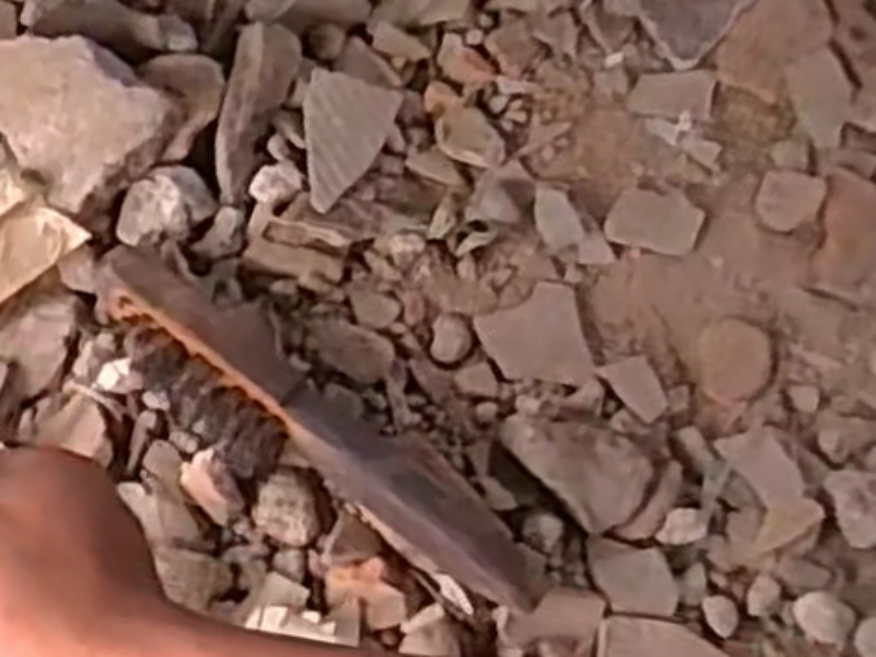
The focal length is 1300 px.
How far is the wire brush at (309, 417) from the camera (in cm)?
56.4
